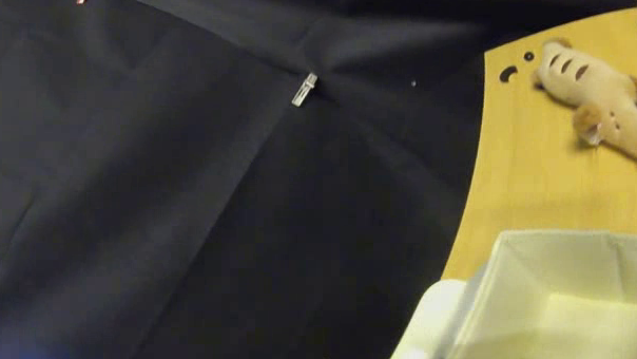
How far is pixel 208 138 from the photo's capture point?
2.832 feet

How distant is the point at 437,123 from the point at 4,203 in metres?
1.249

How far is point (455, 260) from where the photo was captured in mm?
510

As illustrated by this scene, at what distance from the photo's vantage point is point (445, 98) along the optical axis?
0.971m

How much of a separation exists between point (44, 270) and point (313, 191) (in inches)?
28.32

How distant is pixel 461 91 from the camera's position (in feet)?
3.047

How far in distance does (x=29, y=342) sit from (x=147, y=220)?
18.44 inches

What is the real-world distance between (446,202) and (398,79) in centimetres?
45.6

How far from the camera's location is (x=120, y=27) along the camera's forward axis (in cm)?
88.1

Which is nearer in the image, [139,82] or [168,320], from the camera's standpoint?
[168,320]

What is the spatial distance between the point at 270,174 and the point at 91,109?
52.6cm

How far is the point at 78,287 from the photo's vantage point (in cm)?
61.1

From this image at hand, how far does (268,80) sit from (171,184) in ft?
1.510

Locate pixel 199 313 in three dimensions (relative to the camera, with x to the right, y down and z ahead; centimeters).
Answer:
(-26.8, 35.6, 71.6)

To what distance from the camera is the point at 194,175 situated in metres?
0.817

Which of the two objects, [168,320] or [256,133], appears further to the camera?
[256,133]

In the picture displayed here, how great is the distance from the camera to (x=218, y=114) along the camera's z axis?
89.7 cm

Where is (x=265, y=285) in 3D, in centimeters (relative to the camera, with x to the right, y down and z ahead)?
(-12.3, 29.4, 79.8)

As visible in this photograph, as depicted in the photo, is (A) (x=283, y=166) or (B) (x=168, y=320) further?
(A) (x=283, y=166)

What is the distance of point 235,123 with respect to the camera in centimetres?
90.8

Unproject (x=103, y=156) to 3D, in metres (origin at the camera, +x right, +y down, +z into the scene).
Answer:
(-0.514, -0.081, 0.732)
